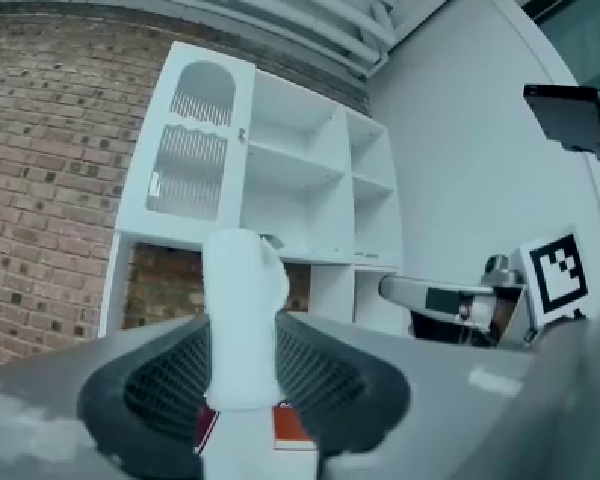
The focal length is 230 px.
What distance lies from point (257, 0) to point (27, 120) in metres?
1.219

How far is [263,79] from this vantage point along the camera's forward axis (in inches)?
27.31

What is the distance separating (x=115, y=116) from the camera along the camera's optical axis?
617 millimetres

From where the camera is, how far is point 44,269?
47.1 cm

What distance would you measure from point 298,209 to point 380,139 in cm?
52.9

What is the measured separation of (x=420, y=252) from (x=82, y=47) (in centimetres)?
198.4

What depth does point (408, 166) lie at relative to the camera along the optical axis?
128.7cm

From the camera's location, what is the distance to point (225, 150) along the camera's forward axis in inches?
21.95

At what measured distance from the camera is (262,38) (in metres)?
1.057

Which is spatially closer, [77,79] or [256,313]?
[256,313]

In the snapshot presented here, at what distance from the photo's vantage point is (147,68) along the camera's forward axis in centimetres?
68.8

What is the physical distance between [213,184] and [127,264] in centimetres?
39.0

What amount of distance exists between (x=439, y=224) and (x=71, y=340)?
162.5 centimetres

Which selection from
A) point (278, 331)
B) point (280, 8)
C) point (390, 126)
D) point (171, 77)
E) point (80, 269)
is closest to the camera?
point (278, 331)

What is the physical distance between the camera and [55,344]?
47.5 centimetres

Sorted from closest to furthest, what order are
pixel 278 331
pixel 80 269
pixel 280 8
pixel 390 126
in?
pixel 278 331, pixel 80 269, pixel 280 8, pixel 390 126

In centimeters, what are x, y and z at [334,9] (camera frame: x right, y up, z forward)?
(26.5, 113.9, 84.3)

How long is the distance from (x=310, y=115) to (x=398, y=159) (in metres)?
0.698

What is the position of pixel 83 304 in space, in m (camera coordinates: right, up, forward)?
(-0.696, -0.257, 0.549)

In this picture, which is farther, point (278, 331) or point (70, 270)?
point (70, 270)

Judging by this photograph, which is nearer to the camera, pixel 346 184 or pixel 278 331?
pixel 278 331

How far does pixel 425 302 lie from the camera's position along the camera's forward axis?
0.691ft

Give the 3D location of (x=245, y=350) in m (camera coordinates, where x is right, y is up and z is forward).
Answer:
(-0.025, -0.057, 0.111)
